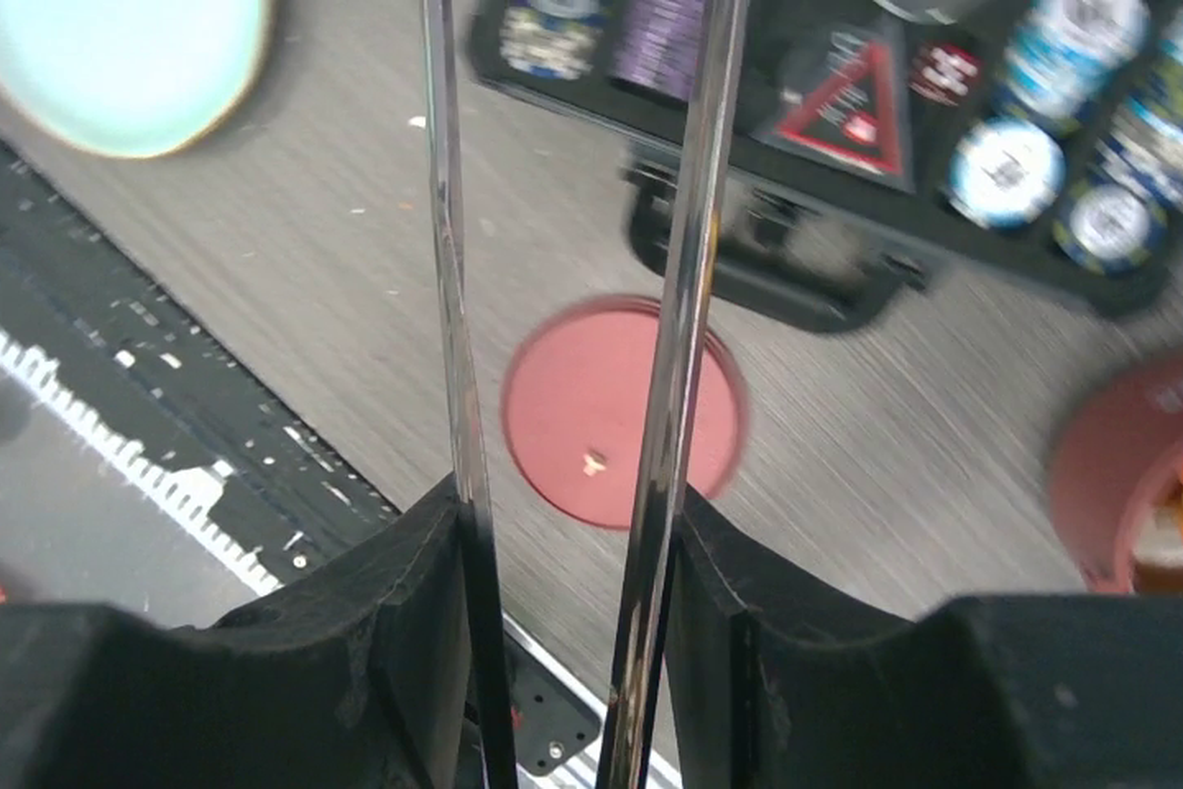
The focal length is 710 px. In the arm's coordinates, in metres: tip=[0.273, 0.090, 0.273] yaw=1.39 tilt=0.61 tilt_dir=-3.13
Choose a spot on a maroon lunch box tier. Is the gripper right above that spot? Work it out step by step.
Maroon lunch box tier: pixel (1150, 477)
Spot straight below the gripper: (636, 311)
Gap right in the picture ≈ 0.220 m
Gap up in the picture ≈ -0.053 m
Picture right, in the arm's axes = (cos(yaw), sin(yaw)) = (cos(1.39), sin(1.39)) = (0.180, 0.984)
Picture up, in the arm's axes = (-sin(yaw), cos(yaw)) = (-0.984, 0.180)
Move = gap right × picture right + gap up × picture up = 0.220 × (0.180, 0.984) + (-0.053) × (-0.984, 0.180) = (0.092, 0.207) m
Target = tip + move = (0.273, 0.090) + (0.092, 0.207) = (0.365, 0.297) m
Distance to move = √(0.092² + 0.207²) = 0.227 m
Lined up (within 0.02 m)? 0.227 ≥ 0.02, so no
